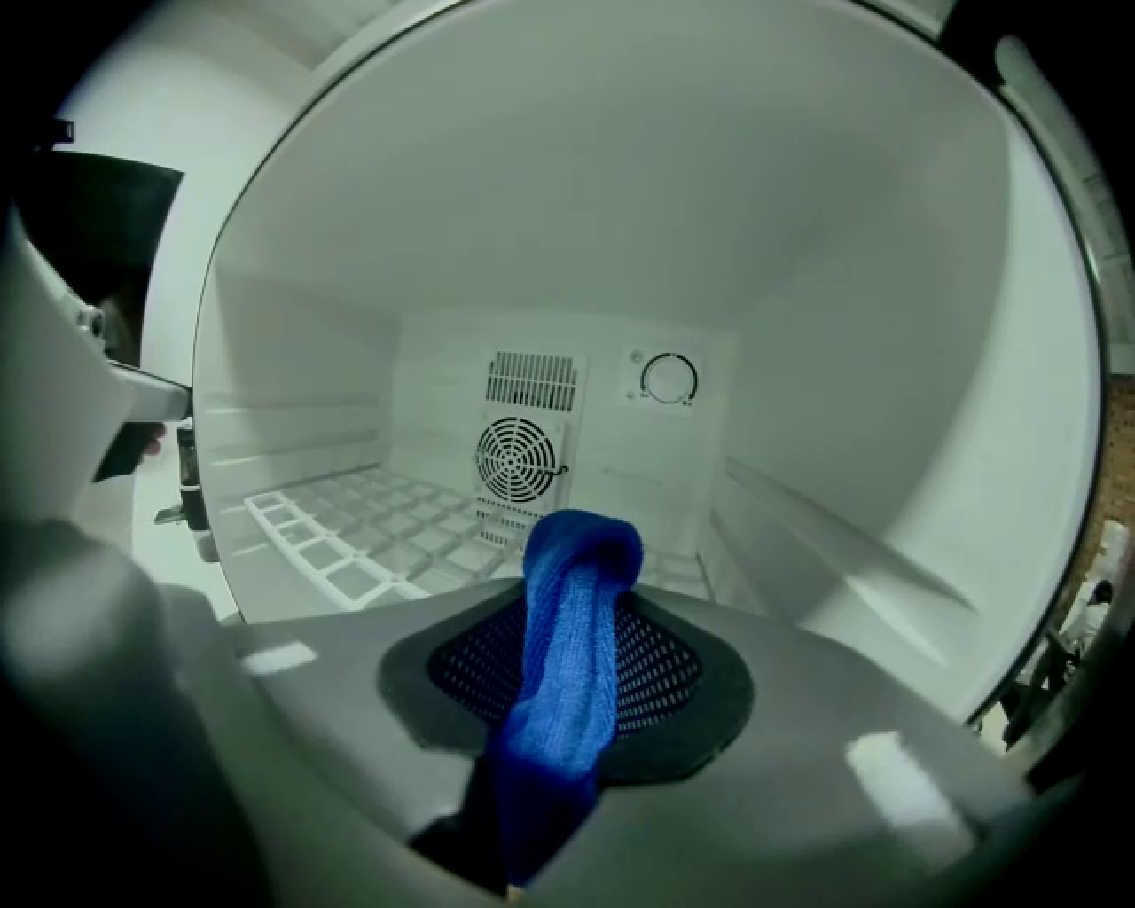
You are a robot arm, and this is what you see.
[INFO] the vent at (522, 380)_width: 0.047 m
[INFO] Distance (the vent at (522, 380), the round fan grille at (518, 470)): 0.084 m
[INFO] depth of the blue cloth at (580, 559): 0.089 m
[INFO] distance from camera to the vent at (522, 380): 0.243 m
